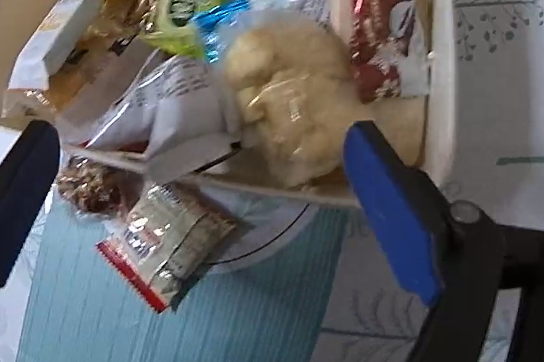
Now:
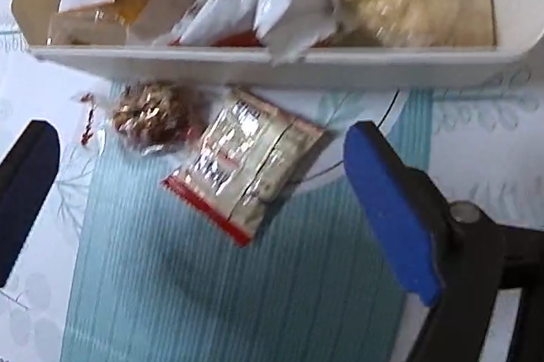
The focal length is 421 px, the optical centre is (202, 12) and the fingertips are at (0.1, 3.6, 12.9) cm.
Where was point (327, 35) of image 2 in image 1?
[220, 156]
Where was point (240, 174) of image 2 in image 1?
[159, 250]
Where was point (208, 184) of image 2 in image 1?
[134, 254]
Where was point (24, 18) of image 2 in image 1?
out of view
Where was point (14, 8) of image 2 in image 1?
out of view
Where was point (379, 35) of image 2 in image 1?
[271, 162]
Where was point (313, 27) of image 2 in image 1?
[205, 149]
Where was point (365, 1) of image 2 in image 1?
[263, 124]
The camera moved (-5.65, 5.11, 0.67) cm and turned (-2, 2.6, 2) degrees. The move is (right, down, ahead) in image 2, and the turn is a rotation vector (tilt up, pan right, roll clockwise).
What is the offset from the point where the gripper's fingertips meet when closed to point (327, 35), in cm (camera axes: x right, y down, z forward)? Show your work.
Match in image 1: (220, 156)
Lens distortion: small
Corrected for the turn = (220, 156) rotated by (2, -2.6, -2) degrees = (205, 139)
Shift in x = 205 − 327 = -122 px
Pixels from centre = 205 − 202 = 3 px
Depth = (focal length × move right − pixels from centre × move ahead) ÷ shift = (421 × (-5.65) − 3 × 0.67) ÷ (-122) = (-2378.65 − 2.01) ÷ (-122) = -2380.66 ÷ (-122) = 19.5 cm
Right of the camera ≈ 6.0 cm
Down from the camera ≈ 1.1 cm
Offset = (right, down, depth) − fingertips = (6.0, 1.1, 19.5) − (0.1, 3.6, 12.9) = (5.9, -2.5, 6.6) cm
Between the fingers? no
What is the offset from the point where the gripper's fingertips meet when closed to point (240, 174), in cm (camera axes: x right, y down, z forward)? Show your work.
Match in image 1: (159, 250)
Lens distortion: too large to triangulate
Estimated depth ≈ 24.0 cm
Right of the camera ≈ 2.3 cm
Down from the camera ≈ 9.8 cm
Offset = (right, down, depth) − fingertips = (2.3, 9.8, 24.0) − (0.1, 3.6, 12.9) = (2.2, 6.2, 11.1) cm
Between the fingers? no
